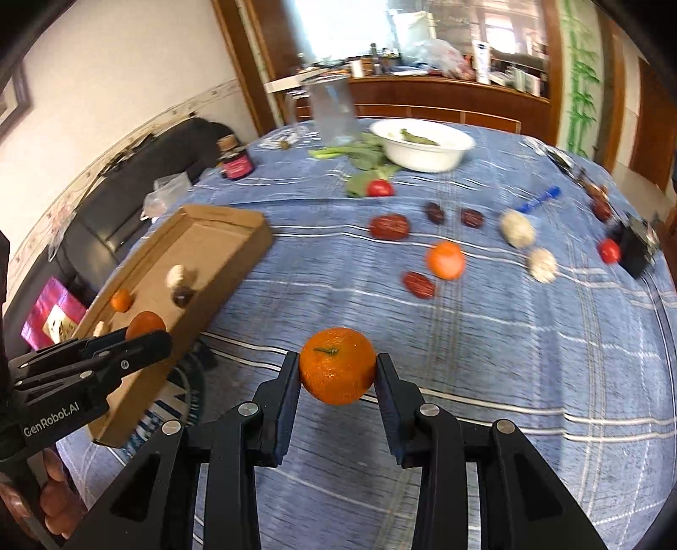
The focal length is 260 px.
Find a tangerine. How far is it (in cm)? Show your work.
Location: (444, 260)
Opposite edges: (436, 244), (456, 279)
Span in the image = √((456 − 436)² + (279 − 244)²) = 40 px
Physical span ≈ 3.4 cm
Distance = focal length × physical span ÷ span in the image = 260 × 3.4 ÷ 40 = 22.1 cm
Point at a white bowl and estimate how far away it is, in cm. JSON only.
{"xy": [423, 146], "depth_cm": 27.7}
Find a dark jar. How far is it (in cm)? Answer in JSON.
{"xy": [236, 163], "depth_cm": 42.8}
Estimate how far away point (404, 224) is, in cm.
24.5
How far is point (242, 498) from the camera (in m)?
0.042
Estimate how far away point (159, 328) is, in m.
0.138
